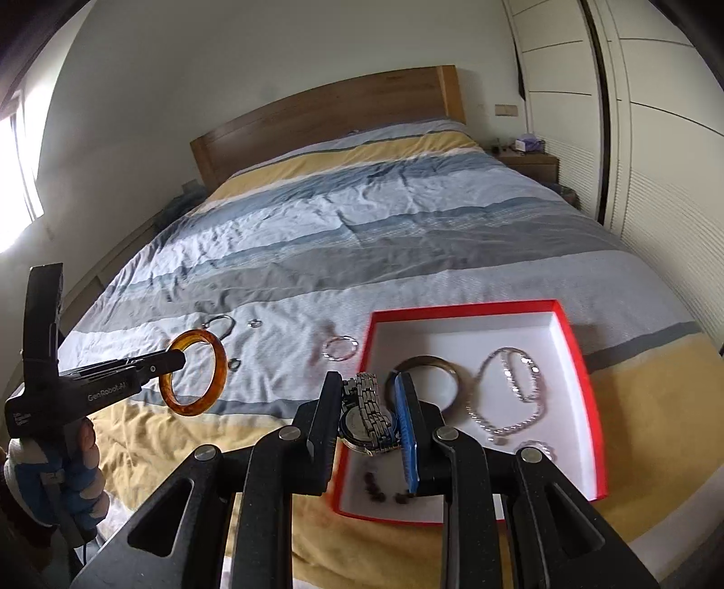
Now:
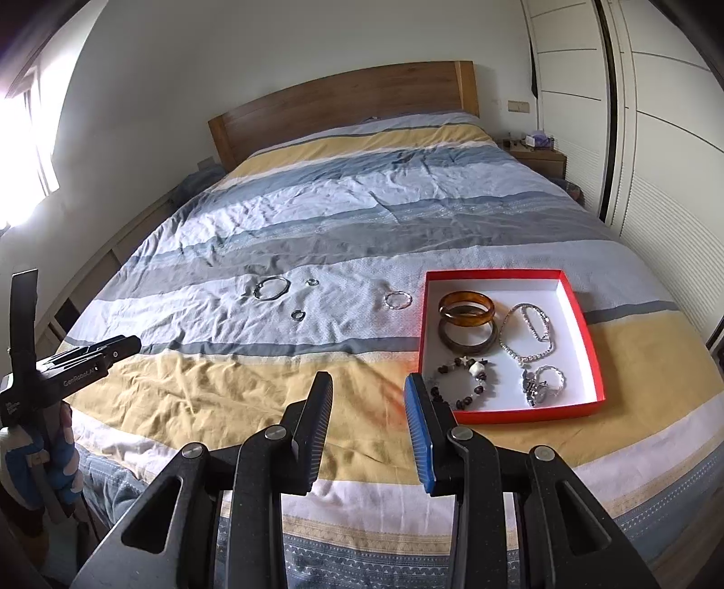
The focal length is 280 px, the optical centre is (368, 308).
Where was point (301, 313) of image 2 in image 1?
[237, 362]
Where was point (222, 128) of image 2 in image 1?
[204, 149]
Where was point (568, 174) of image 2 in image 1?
[562, 177]
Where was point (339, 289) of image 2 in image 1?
[279, 333]
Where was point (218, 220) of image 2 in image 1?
[188, 248]
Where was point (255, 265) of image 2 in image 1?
[205, 301]
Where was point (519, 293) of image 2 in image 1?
[500, 333]
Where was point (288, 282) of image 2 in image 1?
[233, 322]
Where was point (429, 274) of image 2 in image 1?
[376, 315]
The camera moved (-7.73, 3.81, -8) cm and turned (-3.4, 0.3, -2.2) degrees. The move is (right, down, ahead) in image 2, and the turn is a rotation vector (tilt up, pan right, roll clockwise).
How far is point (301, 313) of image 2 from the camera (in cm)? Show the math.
Match in image 1: (237, 362)
Lens distortion: too large to triangulate
Estimated depth ≈ 43.1 cm
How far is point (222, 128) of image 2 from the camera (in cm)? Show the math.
Match in image 1: (204, 149)
Lens distortion: too large to triangulate
Estimated depth ≈ 151.1 cm
